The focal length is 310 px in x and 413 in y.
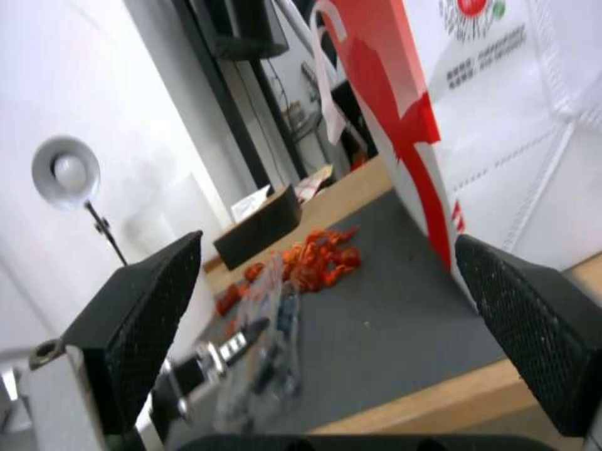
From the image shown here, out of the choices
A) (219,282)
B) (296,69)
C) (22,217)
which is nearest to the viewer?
(219,282)

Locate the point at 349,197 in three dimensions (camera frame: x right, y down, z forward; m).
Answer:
(0.113, -0.057, 0.730)

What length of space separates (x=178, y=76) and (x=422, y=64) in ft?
3.031

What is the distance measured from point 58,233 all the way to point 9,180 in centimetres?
19.3

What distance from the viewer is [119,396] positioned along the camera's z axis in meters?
0.069

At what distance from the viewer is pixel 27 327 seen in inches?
45.52

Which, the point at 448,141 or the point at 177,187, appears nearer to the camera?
the point at 448,141

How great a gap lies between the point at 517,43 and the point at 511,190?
0.085 m

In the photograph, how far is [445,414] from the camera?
24.5cm

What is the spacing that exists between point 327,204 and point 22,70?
0.970 meters

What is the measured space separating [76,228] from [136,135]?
37.1 cm

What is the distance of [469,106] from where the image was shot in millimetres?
236

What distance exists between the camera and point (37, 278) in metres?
1.130

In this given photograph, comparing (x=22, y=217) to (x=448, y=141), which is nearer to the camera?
(x=448, y=141)

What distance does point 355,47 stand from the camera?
297 mm

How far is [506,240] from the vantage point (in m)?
0.261

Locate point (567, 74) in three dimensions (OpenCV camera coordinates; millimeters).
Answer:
(198, -87, 225)

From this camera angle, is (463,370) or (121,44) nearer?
(463,370)

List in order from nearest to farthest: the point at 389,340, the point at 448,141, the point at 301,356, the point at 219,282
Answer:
1. the point at 448,141
2. the point at 389,340
3. the point at 301,356
4. the point at 219,282

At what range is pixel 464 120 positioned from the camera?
9.39 inches

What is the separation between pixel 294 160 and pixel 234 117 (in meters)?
0.578

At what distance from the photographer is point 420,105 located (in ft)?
0.786

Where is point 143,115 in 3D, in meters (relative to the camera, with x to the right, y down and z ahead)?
(-0.474, -0.256, 0.904)
